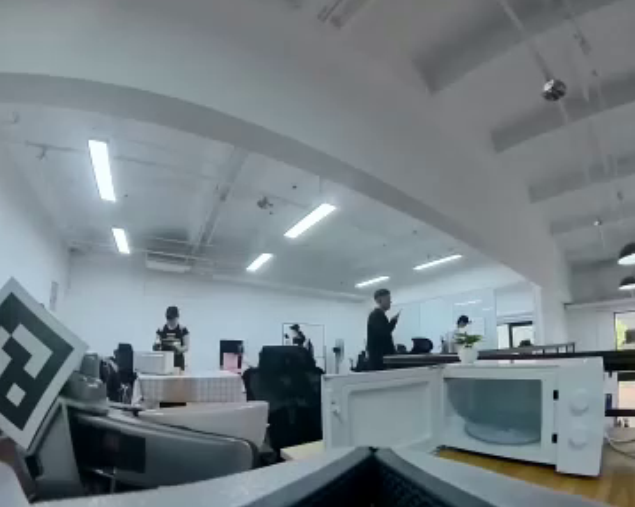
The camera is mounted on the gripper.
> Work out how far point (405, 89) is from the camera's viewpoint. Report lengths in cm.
233.5 cm
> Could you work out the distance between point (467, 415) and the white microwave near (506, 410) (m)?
0.140 m
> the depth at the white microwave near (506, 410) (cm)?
53.0 cm
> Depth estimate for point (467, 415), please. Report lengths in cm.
63.3 cm
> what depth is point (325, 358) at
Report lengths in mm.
5548 mm
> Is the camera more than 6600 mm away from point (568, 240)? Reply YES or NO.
NO
